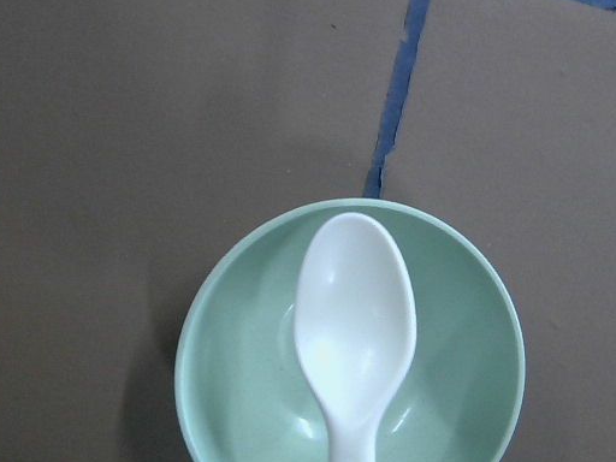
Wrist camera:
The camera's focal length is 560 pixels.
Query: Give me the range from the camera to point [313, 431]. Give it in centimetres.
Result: 25.7
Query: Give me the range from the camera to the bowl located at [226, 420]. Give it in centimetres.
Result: 23.3
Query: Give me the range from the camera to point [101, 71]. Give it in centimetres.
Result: 25.4
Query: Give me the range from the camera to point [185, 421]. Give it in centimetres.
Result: 20.5
